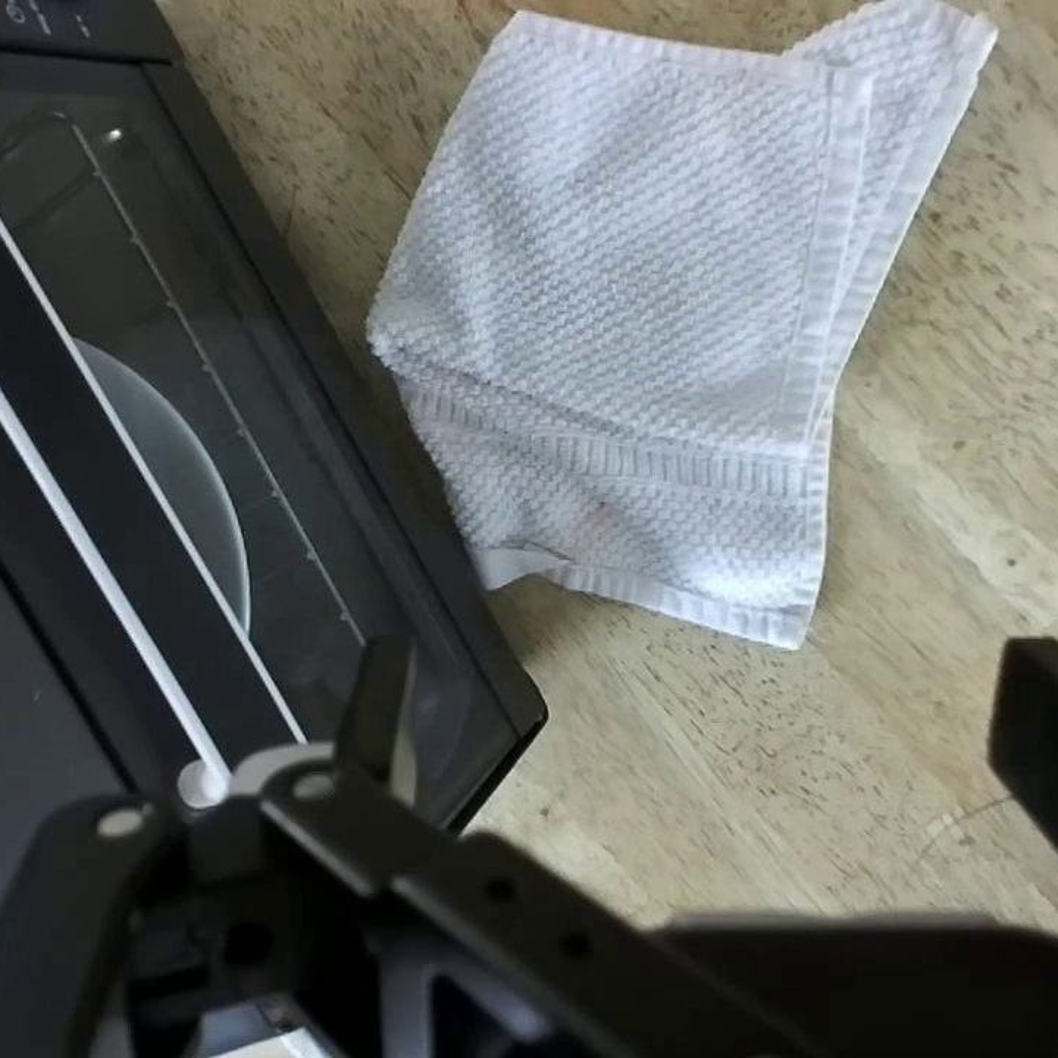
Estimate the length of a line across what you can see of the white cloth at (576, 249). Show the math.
Physical size ≈ 16.4 cm
Opposite edges: (415, 198), (856, 338)
Size in the image = sqrt((856 - 415)^2 + (338 - 198)^2) = 463 px
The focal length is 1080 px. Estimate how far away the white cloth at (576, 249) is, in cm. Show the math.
Distance = focal length * physical size / size in the image = 1080 * 16.4 / 463 = 38.3 cm
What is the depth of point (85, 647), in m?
0.25
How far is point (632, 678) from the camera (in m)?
0.43
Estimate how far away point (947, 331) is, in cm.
37.1
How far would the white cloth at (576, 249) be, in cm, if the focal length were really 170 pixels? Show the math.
Distance = focal length * physical size / size in the image = 170 * 16.4 / 463 = 6.0 cm
